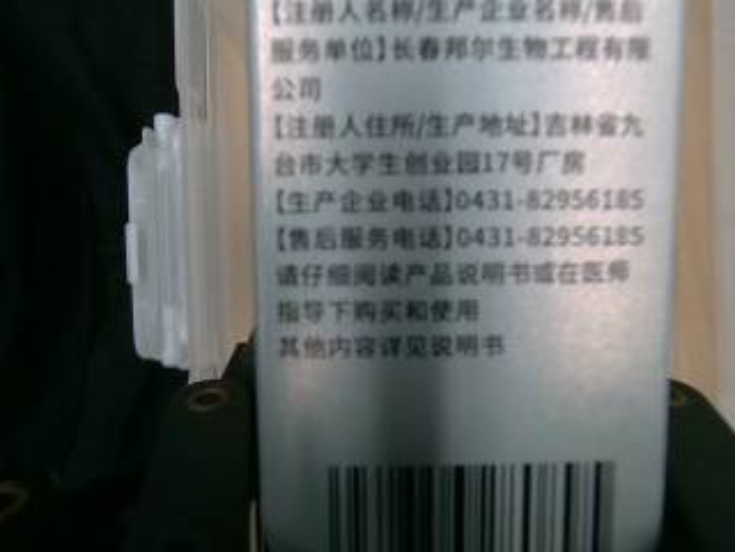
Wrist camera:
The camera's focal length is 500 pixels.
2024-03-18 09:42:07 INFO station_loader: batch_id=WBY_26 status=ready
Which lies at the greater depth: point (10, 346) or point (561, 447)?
point (10, 346)
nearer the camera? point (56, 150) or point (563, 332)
point (563, 332)
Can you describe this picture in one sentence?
A silvery box printed with dark Chinese text and a barcode stands close to the camera between dark gripper parts, with a translucent plastic item to its left.
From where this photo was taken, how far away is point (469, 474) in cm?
6.2 centimeters
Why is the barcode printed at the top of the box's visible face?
It isn't; the barcode is at the bottom of the visible face.
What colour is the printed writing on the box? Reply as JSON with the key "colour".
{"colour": "black"}
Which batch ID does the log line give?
WBY_26
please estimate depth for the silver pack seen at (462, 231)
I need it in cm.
5.8 centimeters
